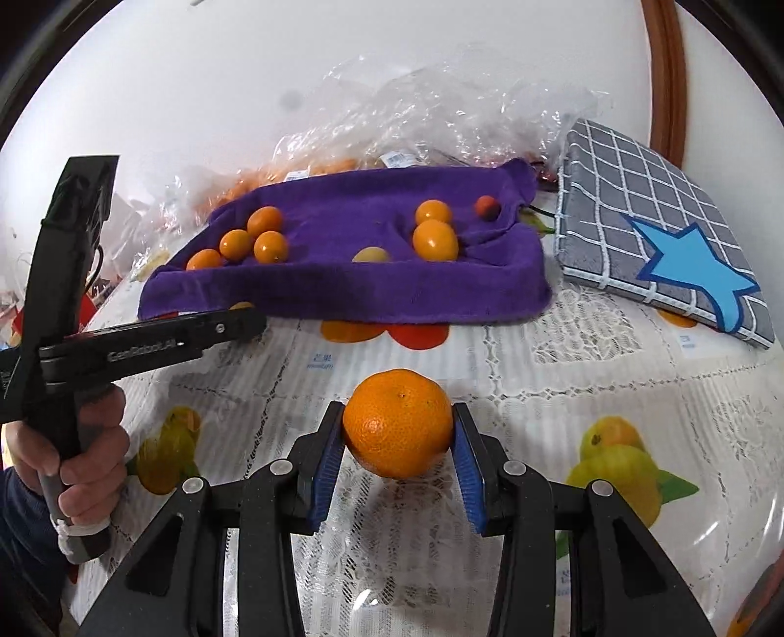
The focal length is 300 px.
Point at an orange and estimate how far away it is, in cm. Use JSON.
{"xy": [398, 423], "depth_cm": 9.6}
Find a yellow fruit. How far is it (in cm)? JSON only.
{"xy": [611, 429], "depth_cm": 11.6}
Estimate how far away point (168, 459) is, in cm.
13.0
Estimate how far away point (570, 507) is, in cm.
6.2
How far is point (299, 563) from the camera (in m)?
0.094
